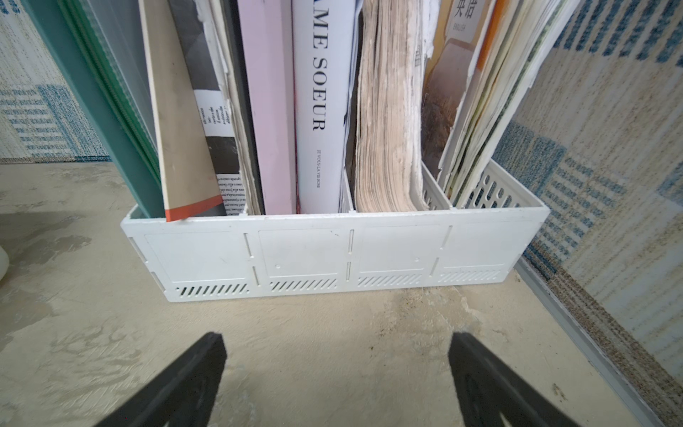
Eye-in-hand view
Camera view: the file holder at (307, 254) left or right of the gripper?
left
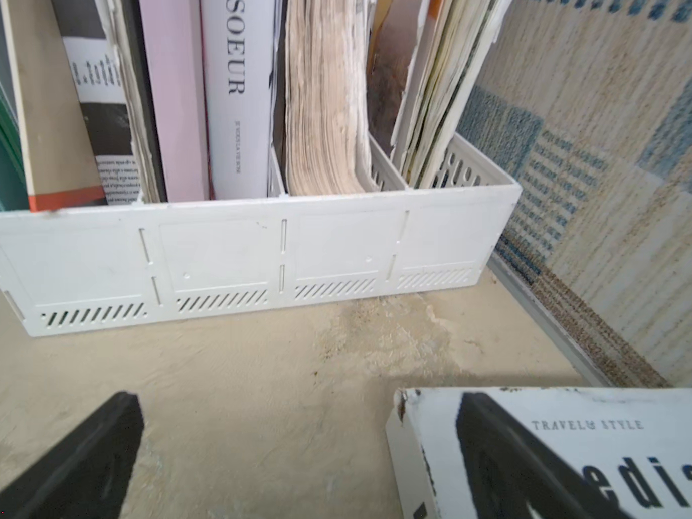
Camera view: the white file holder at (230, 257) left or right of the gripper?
left
